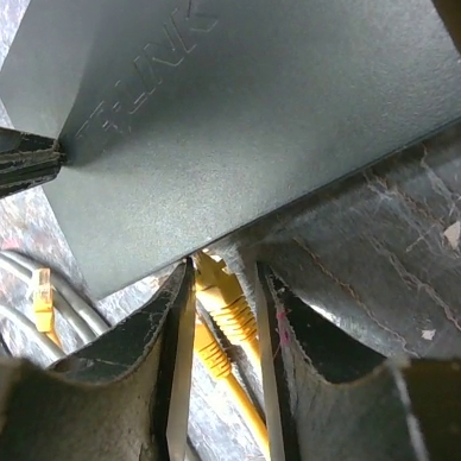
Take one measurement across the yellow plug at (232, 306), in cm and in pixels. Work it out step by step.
Actual size ≈ 1.2 cm
Endpoints: (214, 320), (243, 298)
Apparent size = √((243 − 214)² + (320 − 298)²) = 36 px
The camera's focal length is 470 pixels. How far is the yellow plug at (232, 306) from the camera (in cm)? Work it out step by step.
Depth = focal length × actual size ÷ apparent size = 470 × 1.2 ÷ 36 = 15.7 cm
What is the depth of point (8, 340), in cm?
37.5
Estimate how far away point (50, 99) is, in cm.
16.3
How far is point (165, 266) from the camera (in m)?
0.15
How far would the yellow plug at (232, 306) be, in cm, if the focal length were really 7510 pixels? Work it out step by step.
Depth = focal length × actual size ÷ apparent size = 7510 × 1.2 ÷ 36 = 250.3 cm
